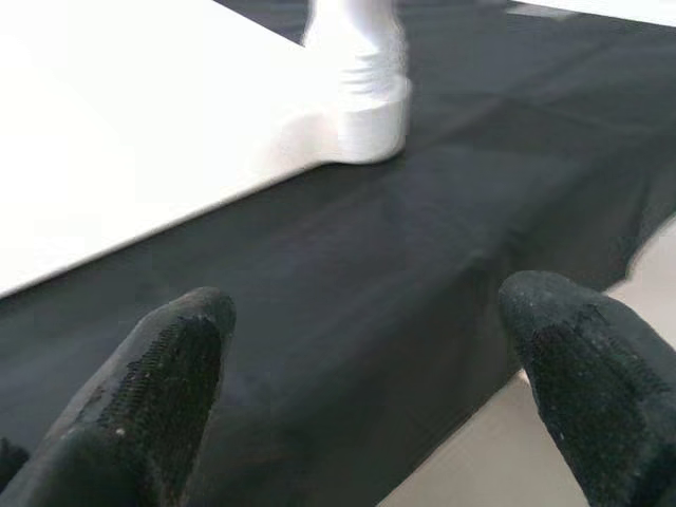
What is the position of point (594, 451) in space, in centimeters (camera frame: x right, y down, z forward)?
(4.1, 3.3, 7.0)

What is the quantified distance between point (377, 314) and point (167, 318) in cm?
13.8

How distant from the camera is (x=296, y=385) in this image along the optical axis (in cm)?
17.9

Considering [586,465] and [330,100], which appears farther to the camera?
[330,100]

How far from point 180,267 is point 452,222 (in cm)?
15.4

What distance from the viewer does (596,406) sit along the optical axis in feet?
0.226

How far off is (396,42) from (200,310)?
232 mm

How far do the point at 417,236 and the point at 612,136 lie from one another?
0.175 metres

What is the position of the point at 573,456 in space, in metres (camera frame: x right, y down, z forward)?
(0.041, 0.036, 0.076)

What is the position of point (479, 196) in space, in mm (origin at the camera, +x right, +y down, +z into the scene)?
(83, -34, 260)

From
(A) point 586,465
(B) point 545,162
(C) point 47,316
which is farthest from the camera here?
(B) point 545,162

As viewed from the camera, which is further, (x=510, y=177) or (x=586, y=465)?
(x=510, y=177)

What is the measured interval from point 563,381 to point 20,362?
0.728ft

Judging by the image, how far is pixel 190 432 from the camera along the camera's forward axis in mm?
74

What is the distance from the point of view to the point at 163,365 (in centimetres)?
6.8

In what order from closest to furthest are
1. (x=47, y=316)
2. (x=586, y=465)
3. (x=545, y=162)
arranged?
(x=586, y=465)
(x=47, y=316)
(x=545, y=162)

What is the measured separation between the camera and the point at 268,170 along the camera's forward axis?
0.275 meters

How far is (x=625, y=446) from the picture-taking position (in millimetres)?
63

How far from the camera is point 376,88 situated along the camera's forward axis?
26.8 cm

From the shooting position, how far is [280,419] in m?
0.170

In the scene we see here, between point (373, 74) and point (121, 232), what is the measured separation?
0.174 meters

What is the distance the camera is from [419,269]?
22.2 cm

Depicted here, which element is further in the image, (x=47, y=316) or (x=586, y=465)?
(x=47, y=316)
